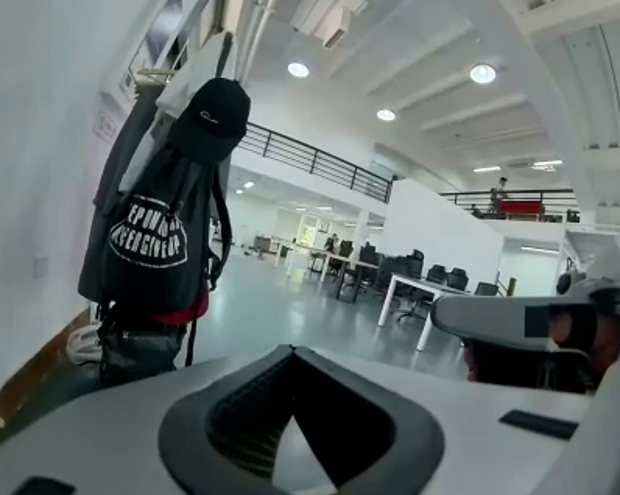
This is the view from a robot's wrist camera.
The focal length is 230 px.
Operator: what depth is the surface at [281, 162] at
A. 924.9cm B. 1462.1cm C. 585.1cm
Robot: C
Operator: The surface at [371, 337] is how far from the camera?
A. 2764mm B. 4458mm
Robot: A
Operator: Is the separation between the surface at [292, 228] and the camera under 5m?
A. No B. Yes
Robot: A
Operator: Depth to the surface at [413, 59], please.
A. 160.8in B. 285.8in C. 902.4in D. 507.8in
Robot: A
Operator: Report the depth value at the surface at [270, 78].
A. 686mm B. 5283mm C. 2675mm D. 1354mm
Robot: B
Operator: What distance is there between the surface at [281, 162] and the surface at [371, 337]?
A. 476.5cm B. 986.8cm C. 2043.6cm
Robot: A
